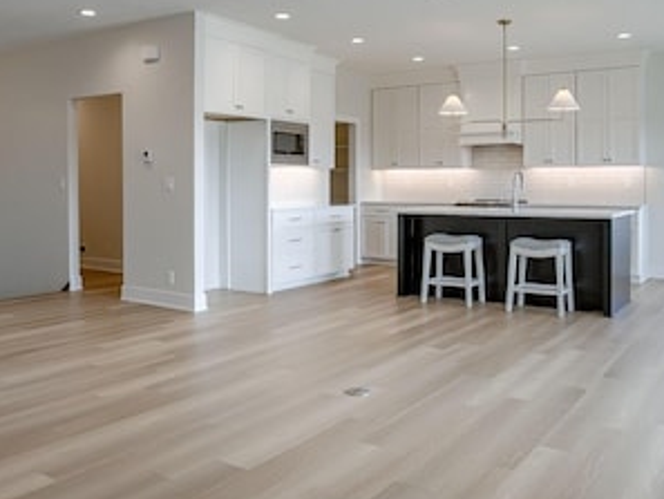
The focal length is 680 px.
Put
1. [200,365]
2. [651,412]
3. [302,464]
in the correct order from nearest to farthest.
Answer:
[302,464]
[651,412]
[200,365]

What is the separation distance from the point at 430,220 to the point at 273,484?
4.66 metres

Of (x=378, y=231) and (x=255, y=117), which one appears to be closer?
(x=255, y=117)

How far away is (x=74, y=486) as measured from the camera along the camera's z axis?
276cm

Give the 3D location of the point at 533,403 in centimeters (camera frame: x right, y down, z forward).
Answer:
(108, 81, 365)

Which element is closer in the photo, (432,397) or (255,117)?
(432,397)

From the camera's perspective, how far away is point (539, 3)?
584cm

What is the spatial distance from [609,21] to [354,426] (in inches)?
201

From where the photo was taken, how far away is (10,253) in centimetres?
835

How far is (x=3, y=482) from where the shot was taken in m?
2.81

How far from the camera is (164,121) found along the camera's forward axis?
662cm

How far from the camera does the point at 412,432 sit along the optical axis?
3.28 meters

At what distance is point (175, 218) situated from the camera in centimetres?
664

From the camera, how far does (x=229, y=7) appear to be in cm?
611

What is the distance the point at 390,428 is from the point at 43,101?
6.26m

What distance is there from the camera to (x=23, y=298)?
7.09 meters

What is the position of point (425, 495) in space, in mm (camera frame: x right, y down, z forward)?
(360, 924, 2644)

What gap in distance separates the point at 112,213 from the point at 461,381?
6855 mm

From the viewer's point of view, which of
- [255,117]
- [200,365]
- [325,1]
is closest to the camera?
[200,365]

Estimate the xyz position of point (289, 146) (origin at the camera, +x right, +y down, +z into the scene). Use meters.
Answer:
(-0.48, -1.19, 7.70)

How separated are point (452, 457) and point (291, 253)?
4960mm

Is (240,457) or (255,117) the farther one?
(255,117)

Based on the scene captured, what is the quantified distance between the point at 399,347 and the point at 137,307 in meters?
2.95
